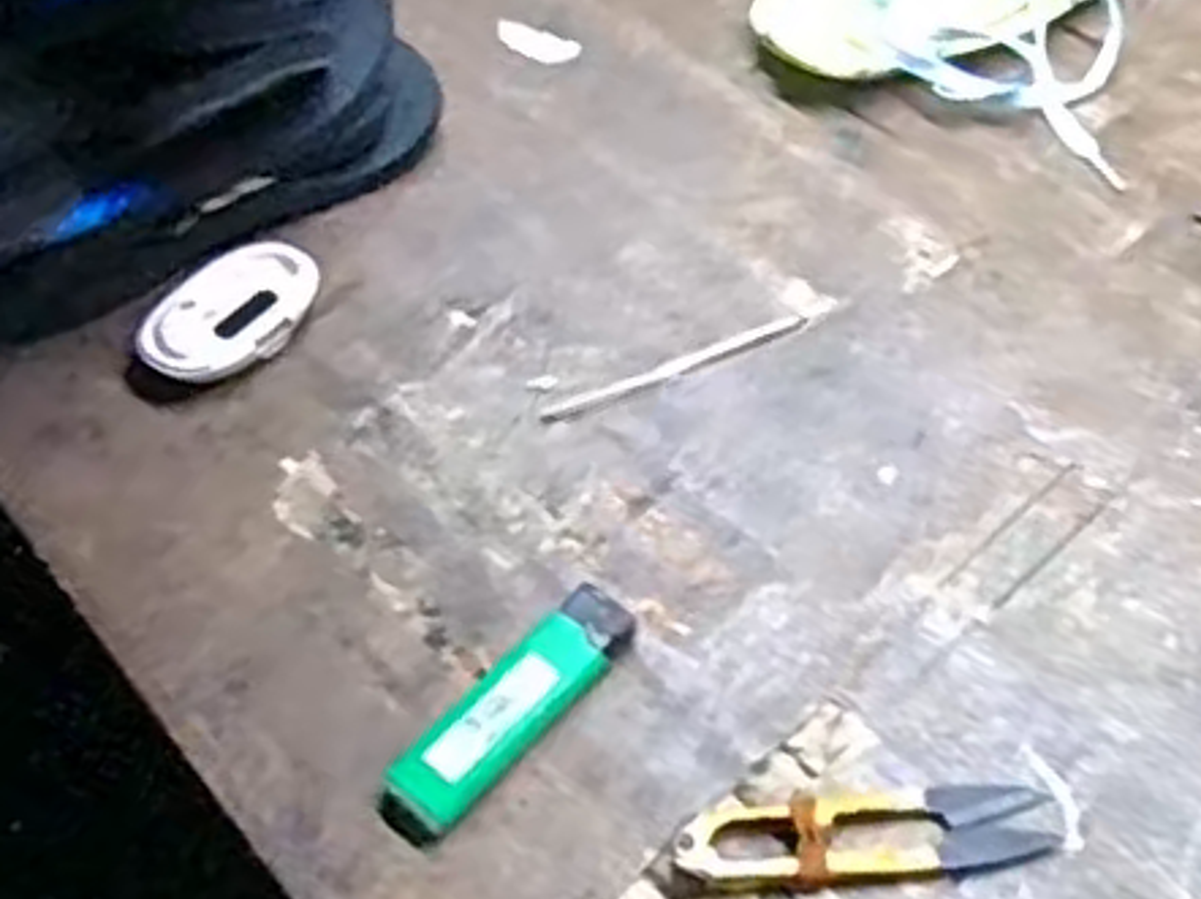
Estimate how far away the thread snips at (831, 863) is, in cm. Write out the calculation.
Endpoints: (670, 858), (1061, 839)
Physical span: about 10.5 cm
Span in pixels = sqrt((1061 - 670)^2 + (858 - 839)^2) = 391 px
Focal length: about 1510 px
Distance from the camera = focal length * physical span / span in pixels = 1510 * 10.5 / 391 = 40.5 cm
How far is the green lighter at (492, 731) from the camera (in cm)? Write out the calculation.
Endpoints: (390, 828), (617, 601)
Physical span: about 9.1 cm
Span in pixels = sqrt((617 - 390)^2 + (828 - 601)^2) = 321 px
Distance from the camera = focal length * physical span / span in pixels = 1510 * 9.1 / 321 = 42.8 cm
